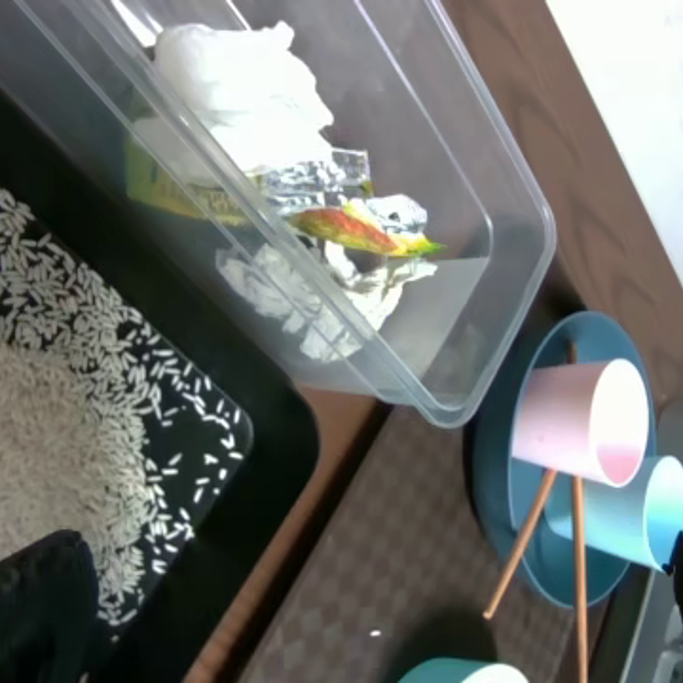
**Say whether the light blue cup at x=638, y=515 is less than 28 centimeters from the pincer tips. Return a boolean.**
false

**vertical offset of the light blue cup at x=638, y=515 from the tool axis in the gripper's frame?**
19.8 centimeters down

